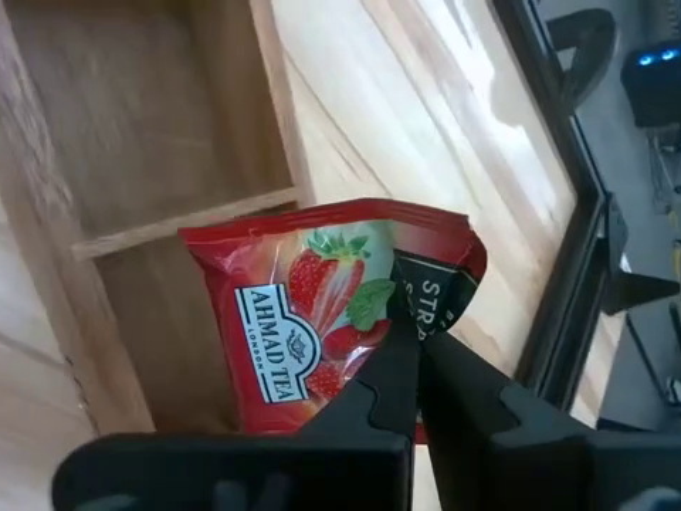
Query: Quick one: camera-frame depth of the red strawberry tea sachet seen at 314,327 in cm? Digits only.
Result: 10.9
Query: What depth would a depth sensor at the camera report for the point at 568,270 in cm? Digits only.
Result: 38.0
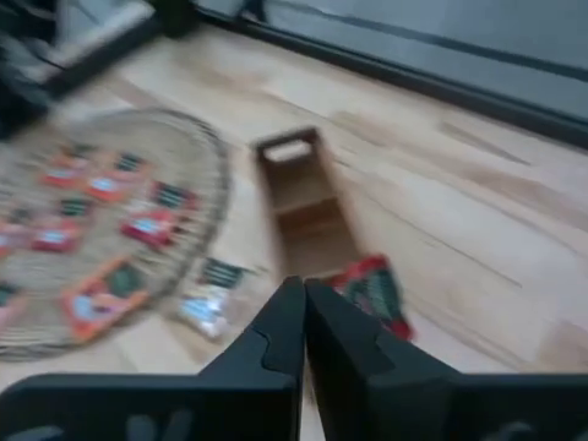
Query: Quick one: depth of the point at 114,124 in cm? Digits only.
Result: 57.0
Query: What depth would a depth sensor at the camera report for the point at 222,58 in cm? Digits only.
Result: 63.6
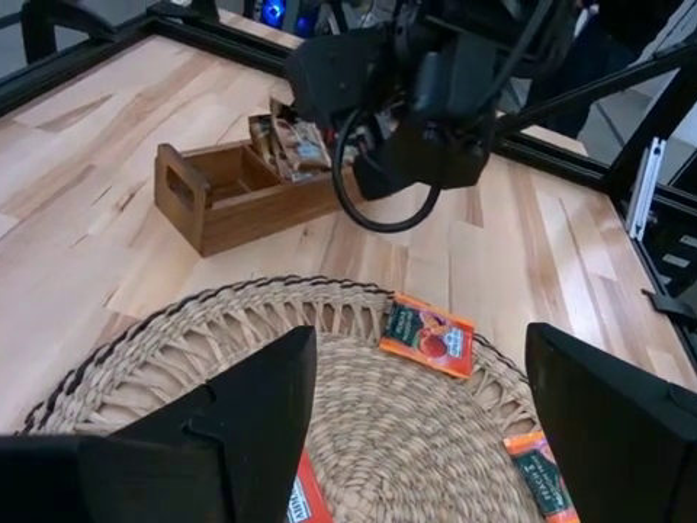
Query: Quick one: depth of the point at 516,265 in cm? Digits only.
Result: 50.9
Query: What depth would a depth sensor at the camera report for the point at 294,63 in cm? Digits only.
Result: 31.2
